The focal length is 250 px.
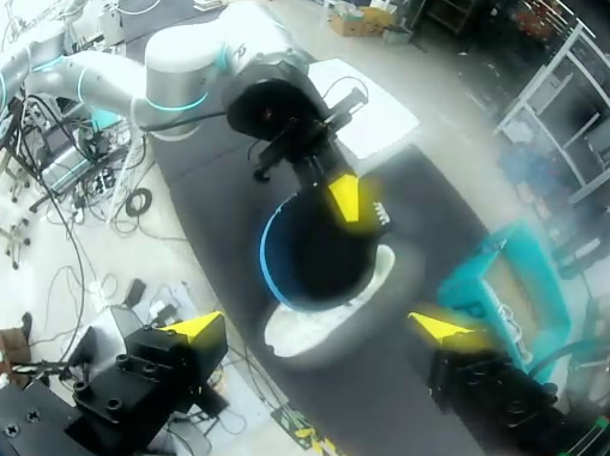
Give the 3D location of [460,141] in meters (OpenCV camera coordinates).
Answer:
(1.473, -0.825, 1.979)

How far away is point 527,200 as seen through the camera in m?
1.667

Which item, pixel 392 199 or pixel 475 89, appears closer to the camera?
pixel 392 199

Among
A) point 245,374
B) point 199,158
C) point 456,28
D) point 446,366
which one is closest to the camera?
point 446,366

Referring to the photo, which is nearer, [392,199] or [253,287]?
[253,287]

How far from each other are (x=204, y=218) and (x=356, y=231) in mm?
440

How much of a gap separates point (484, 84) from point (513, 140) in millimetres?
1438

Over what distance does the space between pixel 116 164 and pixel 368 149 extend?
1.759 meters

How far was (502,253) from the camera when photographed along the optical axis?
0.589 m

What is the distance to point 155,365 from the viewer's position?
0.063 m

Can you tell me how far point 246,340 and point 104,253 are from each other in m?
1.330

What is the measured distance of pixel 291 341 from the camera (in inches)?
16.54

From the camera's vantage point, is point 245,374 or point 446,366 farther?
point 245,374

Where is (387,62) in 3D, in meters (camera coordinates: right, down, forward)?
(0.927, -1.912, 2.354)

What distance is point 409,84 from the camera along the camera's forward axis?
2.234m

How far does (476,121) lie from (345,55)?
164.0 cm

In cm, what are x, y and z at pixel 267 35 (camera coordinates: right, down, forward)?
(-4.8, -22.9, 23.5)

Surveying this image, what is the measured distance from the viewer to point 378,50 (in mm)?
2453

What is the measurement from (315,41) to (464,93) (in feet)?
6.371

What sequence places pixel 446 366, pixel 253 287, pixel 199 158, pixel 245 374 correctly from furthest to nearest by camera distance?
pixel 245 374, pixel 199 158, pixel 253 287, pixel 446 366

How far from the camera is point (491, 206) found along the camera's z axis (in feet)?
5.638

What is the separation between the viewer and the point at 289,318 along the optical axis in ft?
1.408

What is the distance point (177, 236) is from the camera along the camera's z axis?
4.242ft
